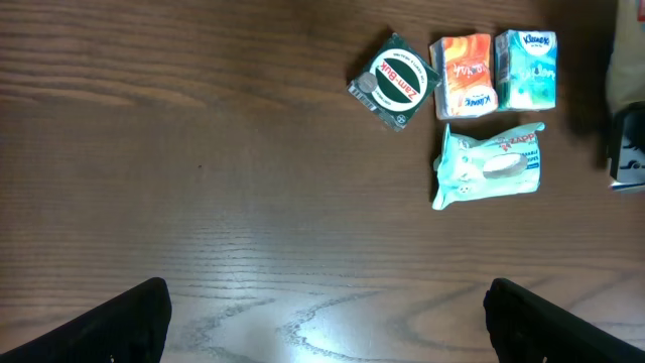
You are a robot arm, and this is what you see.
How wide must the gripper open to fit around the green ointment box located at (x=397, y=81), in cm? Around 6.0 centimetres, I'd say.
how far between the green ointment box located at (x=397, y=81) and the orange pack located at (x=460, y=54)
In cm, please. Around 6.3 centimetres.
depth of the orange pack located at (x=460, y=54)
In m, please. Roughly 0.297 metres.
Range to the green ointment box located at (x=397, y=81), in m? About 0.295 metres from the camera.
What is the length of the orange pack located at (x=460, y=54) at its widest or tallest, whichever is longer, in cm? Roughly 7.2 centimetres.
